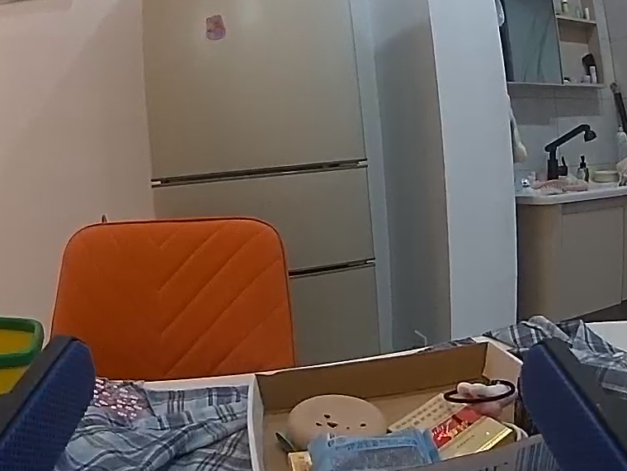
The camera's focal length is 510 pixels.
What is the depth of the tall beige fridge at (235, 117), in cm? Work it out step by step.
Real size ≈ 51.0 cm
Edges: (148, 125), (360, 107)
Apparent size = √((360 - 148)² + (125 - 107)²) = 213 px
Depth = focal length × real size / apparent size = 510 × 51.0 / 213 = 122.1 cm
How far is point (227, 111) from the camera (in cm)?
116.4
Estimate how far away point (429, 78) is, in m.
1.410
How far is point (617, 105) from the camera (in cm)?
200.8
